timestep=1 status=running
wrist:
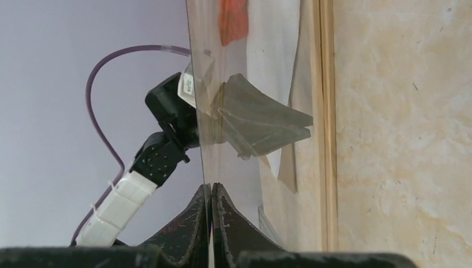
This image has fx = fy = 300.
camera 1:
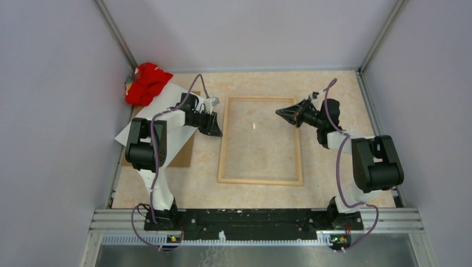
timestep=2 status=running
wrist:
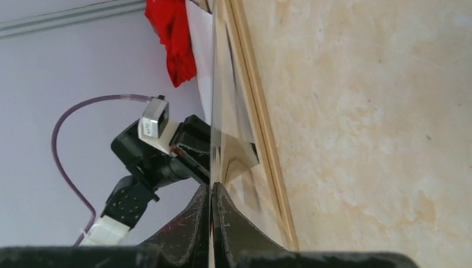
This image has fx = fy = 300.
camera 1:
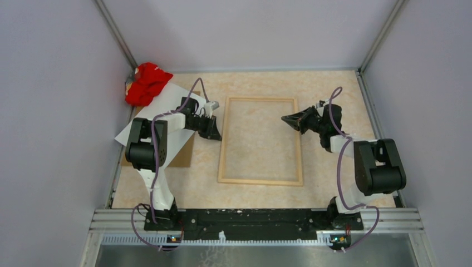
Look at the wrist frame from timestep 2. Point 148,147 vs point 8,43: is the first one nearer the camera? yes
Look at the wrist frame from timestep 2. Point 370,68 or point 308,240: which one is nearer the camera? Between point 308,240 and point 370,68, the nearer to the camera turns out to be point 370,68.
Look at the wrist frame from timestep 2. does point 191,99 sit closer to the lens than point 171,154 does no
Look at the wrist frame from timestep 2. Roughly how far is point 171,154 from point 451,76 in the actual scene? In the real scene, point 171,154 and point 451,76 are separated by 336 millimetres, point to point.
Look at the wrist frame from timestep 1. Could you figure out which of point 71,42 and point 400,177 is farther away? Looking at point 71,42 and point 400,177, the one further back is point 71,42.
